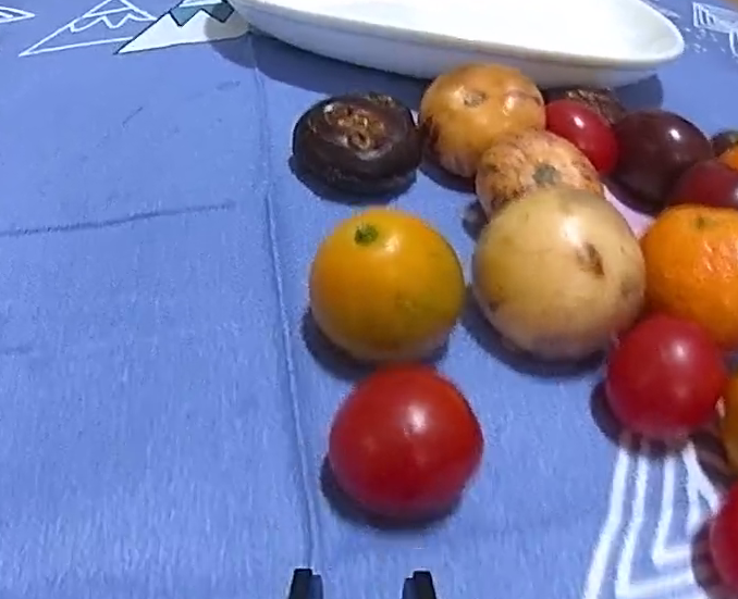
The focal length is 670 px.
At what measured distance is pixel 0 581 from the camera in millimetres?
114

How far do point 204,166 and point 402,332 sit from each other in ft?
0.383

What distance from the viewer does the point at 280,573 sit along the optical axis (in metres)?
0.124

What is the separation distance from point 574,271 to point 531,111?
8.7 centimetres

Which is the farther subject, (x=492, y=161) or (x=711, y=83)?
(x=711, y=83)

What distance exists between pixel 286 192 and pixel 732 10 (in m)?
0.569

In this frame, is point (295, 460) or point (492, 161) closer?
point (295, 460)

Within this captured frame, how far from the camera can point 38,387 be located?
153mm

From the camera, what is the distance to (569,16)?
399mm

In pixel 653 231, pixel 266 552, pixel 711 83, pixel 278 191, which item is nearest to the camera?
pixel 266 552

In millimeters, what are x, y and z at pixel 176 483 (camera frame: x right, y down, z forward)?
(-42, 39, 137)

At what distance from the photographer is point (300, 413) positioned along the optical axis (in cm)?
15.5

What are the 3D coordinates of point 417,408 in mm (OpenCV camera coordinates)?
(9, 21, 127)

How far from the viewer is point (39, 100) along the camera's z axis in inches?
10.86

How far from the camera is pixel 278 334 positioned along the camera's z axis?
0.571 feet

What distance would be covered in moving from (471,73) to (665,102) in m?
0.173

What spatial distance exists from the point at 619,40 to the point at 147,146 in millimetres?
280

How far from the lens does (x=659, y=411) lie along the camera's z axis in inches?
5.80

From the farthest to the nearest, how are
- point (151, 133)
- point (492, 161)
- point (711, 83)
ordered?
point (711, 83)
point (151, 133)
point (492, 161)

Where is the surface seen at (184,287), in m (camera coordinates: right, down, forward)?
(-0.052, -0.004, 0.185)

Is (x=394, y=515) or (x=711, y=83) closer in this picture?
(x=394, y=515)

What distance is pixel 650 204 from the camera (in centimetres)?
24.2

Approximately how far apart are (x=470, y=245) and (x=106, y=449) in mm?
126
